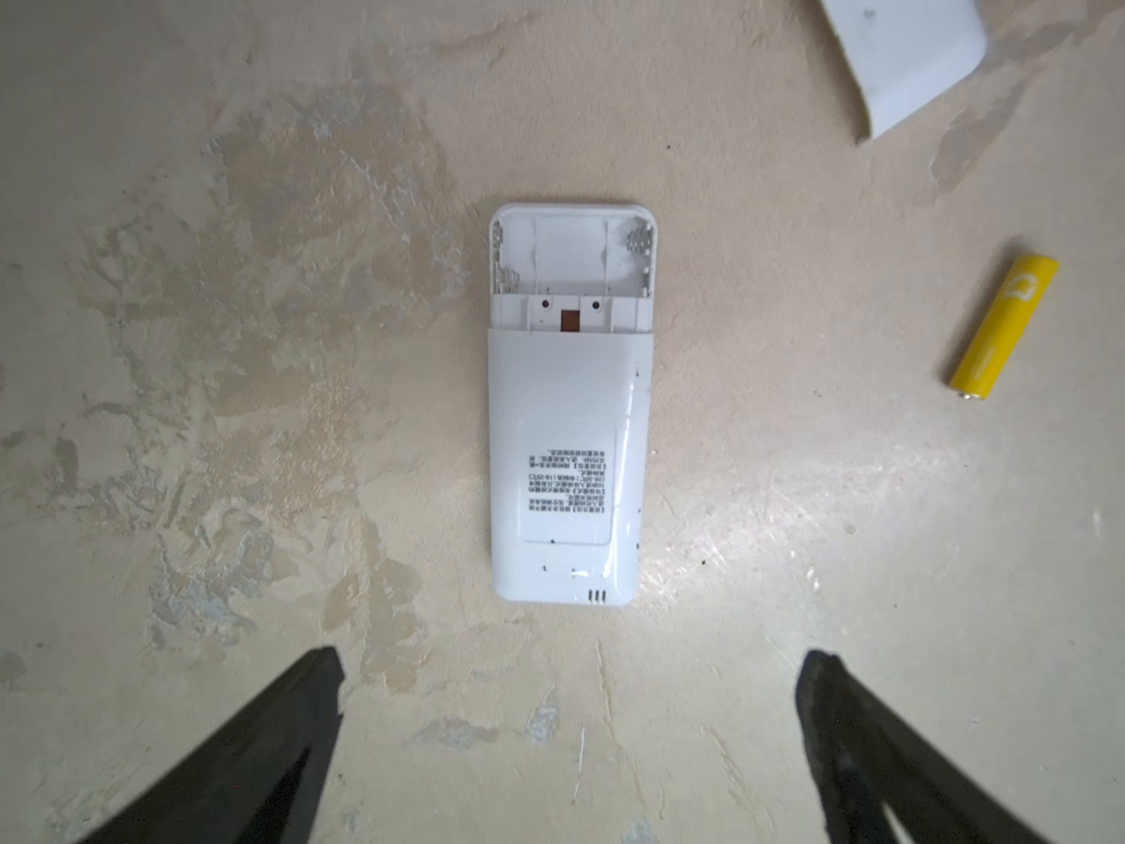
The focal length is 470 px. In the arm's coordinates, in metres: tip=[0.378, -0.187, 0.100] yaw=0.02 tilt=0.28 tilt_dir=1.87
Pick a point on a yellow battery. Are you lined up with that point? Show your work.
Yellow battery: at (1034, 271)
Going straight down, the gripper lands at: (575, 526)
Error right in the picture: about 0.139 m
Error up in the picture: about 0.079 m
Picture right, in the arm's axes = (cos(yaw), sin(yaw)) = (cos(0.02), sin(0.02)) = (1.000, 0.020)
Picture up, in the arm's axes = (-sin(yaw), cos(yaw)) = (-0.020, 1.000)
Move = error right * picture right + error up * picture up = 0.139 * (1.000, 0.020) + 0.079 * (-0.020, 1.000) = (0.137, 0.082) m
New position = tip + move = (0.378, -0.187) + (0.137, 0.082) = (0.515, -0.105) m
Length of the move = sqrt(0.137^2 + 0.082^2) = 0.160 m
Lined up (within 0.02 m)? 0.160 >= 0.02, so no
